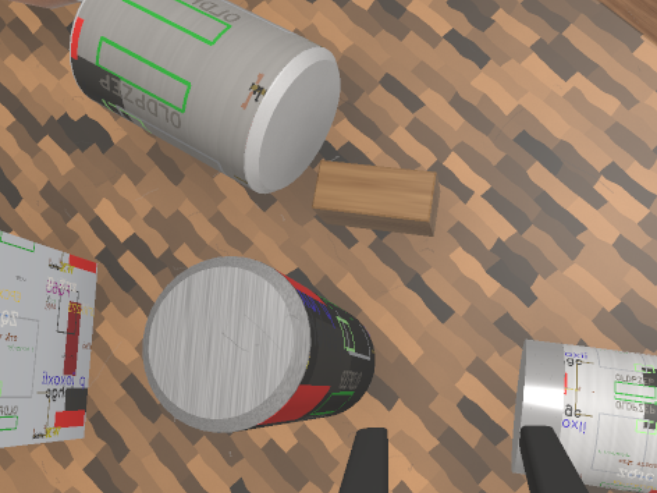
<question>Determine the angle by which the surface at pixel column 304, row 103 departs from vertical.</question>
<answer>0 degrees.</answer>
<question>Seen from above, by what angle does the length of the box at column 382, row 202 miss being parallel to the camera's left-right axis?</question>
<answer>10 degrees.</answer>
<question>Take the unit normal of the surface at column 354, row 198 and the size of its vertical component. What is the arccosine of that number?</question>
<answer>0 degrees.</answer>
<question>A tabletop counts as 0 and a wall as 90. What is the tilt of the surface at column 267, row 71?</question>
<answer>10 degrees.</answer>
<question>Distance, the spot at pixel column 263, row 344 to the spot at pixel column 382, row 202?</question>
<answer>0.13 meters.</answer>
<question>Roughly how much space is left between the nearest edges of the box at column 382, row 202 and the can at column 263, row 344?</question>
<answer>0.04 meters.</answer>
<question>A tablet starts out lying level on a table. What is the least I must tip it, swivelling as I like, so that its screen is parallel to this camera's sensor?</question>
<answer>18 degrees.</answer>
